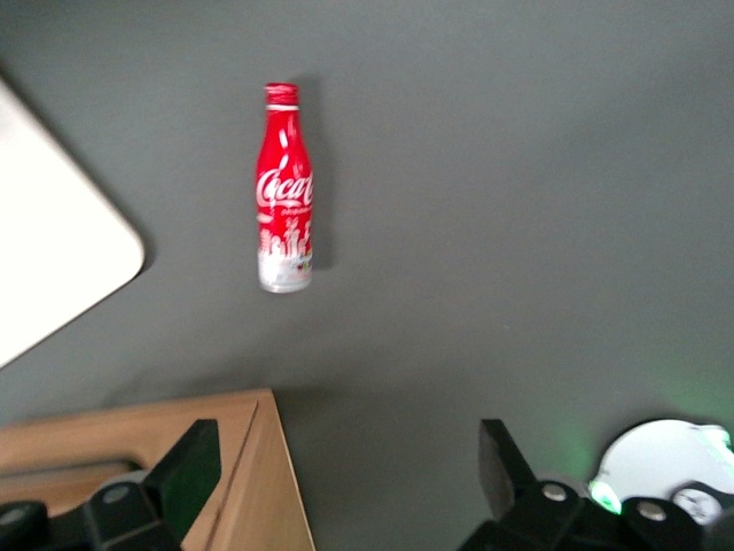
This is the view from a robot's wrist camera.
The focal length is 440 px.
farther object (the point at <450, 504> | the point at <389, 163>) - The point at <450, 504>.
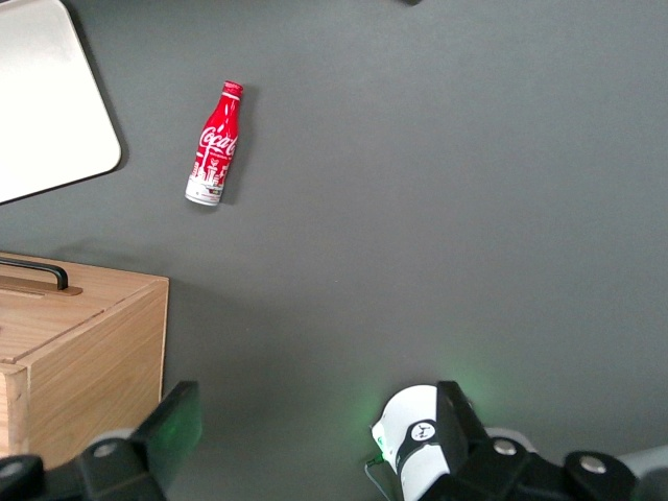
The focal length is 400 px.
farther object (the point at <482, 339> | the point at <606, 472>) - The point at <482, 339>.
